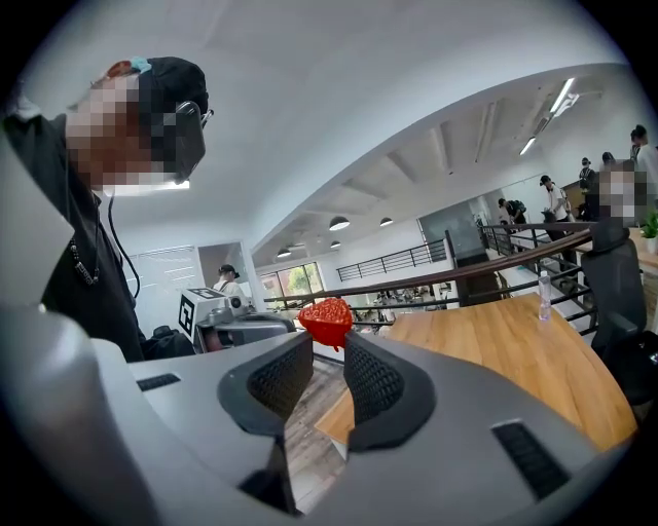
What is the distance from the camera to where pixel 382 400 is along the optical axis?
6.5cm

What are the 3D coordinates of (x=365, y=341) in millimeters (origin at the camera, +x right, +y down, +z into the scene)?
(23, 48, 92)

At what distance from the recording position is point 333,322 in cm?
10.7

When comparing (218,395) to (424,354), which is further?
(424,354)

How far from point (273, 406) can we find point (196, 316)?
0.20 m

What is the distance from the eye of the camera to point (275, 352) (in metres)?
0.08

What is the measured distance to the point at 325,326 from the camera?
108 mm

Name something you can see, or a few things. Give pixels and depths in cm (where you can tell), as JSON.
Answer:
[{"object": "wooden counter", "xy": [515, 354]}, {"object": "strawberry", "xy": [326, 321], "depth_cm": 10.8}]

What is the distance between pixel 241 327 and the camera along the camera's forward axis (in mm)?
179

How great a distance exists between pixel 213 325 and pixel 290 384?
0.560 ft

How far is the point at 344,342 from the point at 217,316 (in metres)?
0.20

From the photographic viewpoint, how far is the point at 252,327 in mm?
179

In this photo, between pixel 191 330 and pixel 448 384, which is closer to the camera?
pixel 448 384

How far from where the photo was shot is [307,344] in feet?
0.33

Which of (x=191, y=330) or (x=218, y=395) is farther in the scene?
(x=191, y=330)

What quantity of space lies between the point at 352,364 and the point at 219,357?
0.263ft

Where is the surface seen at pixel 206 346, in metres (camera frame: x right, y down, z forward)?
(-0.185, 0.121, 0.182)

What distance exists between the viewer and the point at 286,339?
0.09 metres
